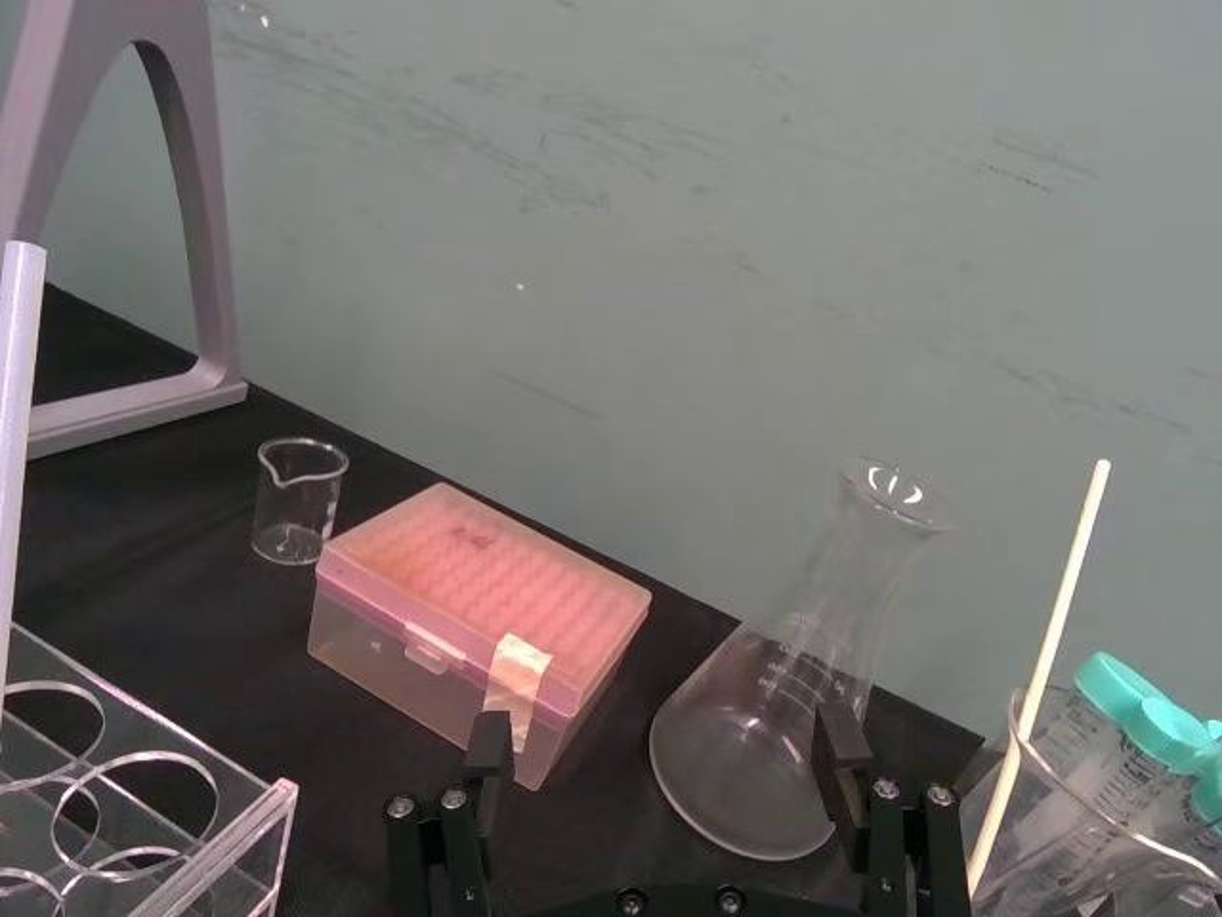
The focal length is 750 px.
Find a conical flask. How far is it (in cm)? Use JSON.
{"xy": [764, 726], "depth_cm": 28.0}
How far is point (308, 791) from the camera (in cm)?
25.4
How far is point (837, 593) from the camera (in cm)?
26.6
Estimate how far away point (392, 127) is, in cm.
67.9
